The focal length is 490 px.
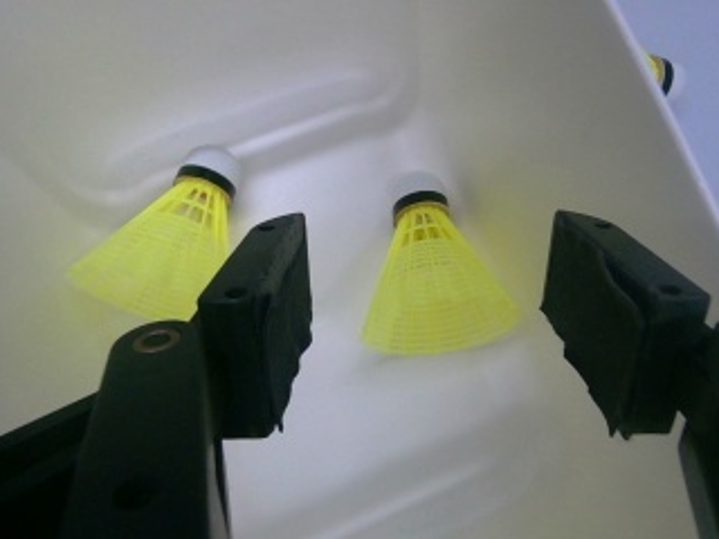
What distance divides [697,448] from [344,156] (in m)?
0.206

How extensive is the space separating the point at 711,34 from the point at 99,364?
1.207 feet

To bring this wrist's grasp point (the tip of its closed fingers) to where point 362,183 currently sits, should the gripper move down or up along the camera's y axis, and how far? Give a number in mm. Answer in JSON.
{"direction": "up", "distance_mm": 39}

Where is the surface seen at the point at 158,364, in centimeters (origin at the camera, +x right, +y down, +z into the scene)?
(-2.8, 1.3, 7.0)

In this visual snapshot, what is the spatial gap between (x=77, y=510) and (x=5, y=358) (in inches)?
8.85

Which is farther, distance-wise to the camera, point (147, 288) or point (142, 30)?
point (142, 30)

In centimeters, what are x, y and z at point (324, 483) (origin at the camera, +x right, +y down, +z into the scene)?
(-1.5, 9.7, 22.1)

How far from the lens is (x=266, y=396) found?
0.080m

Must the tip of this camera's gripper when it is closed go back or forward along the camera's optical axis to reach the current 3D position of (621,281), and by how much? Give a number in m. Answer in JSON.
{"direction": "back", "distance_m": 0.027}

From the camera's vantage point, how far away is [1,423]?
226mm

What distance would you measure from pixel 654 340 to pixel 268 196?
0.199m

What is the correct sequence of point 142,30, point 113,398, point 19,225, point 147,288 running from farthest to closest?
point 19,225
point 142,30
point 147,288
point 113,398

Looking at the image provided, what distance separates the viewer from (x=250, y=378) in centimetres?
7.9

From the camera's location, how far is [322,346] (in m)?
0.231

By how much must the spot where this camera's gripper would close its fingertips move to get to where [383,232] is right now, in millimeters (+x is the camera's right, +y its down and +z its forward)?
(-1, -14, 133)

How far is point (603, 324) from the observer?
0.083 meters

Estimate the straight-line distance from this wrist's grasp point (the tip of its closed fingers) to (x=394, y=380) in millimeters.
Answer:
135

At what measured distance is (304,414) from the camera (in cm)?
22.7

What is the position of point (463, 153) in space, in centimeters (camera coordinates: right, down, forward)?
(5.0, -5.6, 23.2)

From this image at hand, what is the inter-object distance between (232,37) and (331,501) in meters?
0.224

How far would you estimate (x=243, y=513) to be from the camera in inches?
8.63

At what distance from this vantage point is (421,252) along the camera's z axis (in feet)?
0.661

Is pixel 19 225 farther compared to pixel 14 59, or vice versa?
pixel 19 225

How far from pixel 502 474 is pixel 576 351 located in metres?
0.152

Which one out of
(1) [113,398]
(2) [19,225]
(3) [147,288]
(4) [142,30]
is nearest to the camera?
(1) [113,398]

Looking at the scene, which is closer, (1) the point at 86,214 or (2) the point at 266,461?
(2) the point at 266,461

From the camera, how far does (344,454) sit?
0.732 ft
